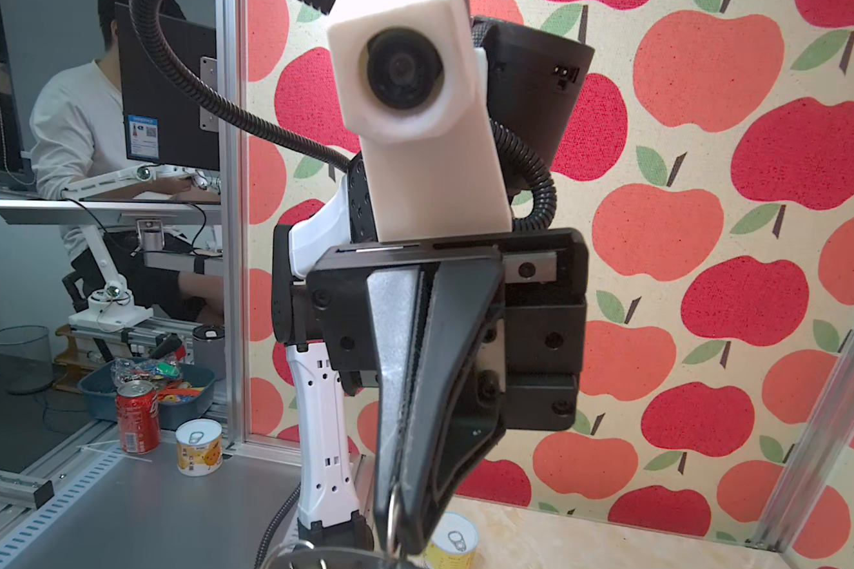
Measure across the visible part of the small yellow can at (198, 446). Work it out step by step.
Real span ≈ 9.3 cm
Edges: (198, 419), (198, 475)
Span in pixels = 475 − 419 = 56 px
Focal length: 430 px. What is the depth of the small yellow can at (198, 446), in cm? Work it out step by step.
Depth = focal length × real span ÷ span in pixels = 430 × 9.3 ÷ 56 = 71.4 cm
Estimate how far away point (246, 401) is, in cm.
84.9
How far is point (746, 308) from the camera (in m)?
0.689
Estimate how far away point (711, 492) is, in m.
0.804
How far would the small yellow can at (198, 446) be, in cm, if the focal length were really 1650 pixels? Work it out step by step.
Depth = focal length × real span ÷ span in pixels = 1650 × 9.3 ÷ 56 = 274.0 cm
